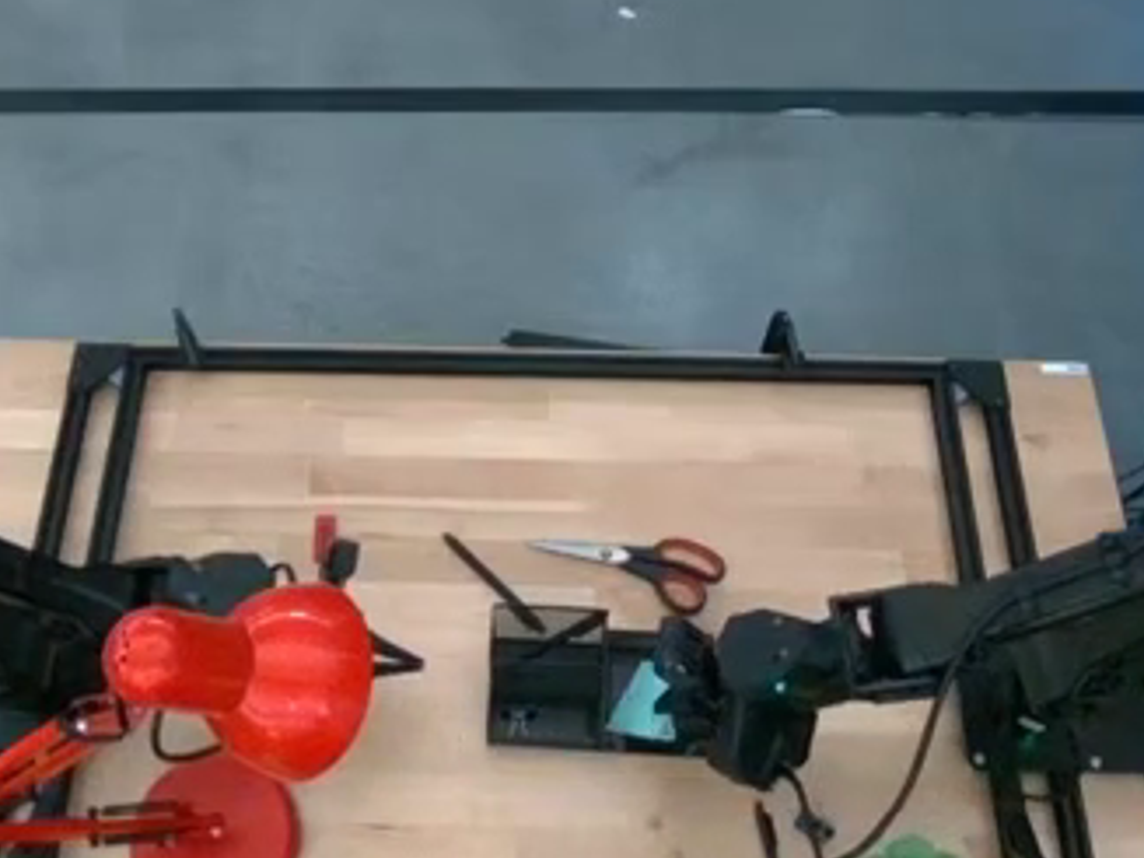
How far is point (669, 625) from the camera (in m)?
0.895
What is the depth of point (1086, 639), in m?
0.881
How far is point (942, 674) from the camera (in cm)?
80.0
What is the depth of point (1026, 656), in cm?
92.9
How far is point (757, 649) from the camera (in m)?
0.804
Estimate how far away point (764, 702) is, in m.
0.880
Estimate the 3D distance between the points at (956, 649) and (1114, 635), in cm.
16.8
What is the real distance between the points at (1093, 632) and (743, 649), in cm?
29.3
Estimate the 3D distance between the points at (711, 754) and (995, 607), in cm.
24.4
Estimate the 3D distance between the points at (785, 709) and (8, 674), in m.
0.624
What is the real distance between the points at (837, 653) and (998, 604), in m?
0.114
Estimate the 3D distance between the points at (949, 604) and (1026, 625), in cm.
5.3
